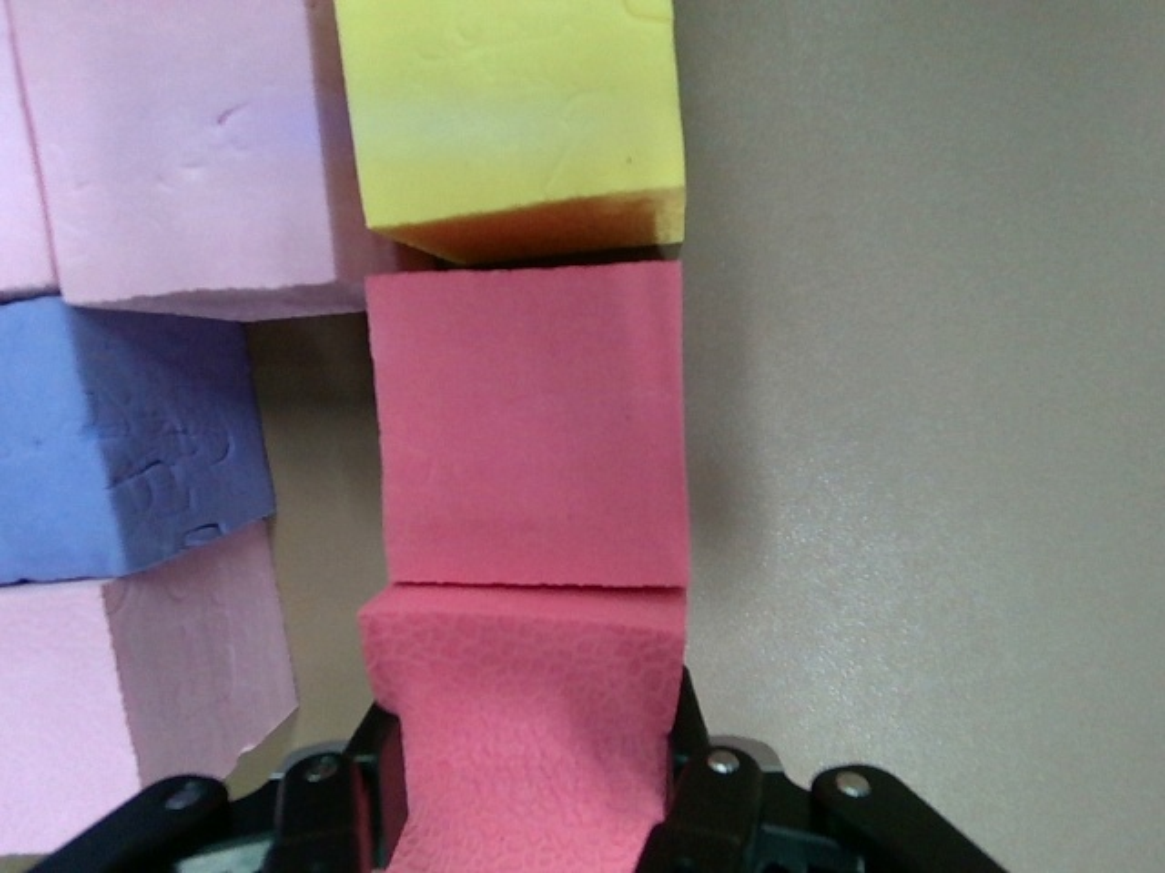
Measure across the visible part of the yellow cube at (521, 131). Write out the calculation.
Physical span ≈ 5.9 cm
Endpoints: (354, 131), (681, 131)
Apparent span = 681 - 354 = 327 px
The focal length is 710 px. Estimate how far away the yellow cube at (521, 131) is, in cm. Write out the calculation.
Depth = focal length × physical span / apparent span = 710 × 5.9 / 327 = 12.8 cm
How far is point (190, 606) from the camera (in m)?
0.171
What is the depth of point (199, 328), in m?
0.179
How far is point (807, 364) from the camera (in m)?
0.179
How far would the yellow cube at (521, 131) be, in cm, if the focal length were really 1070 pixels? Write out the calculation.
Depth = focal length × physical span / apparent span = 1070 × 5.9 / 327 = 19.3 cm
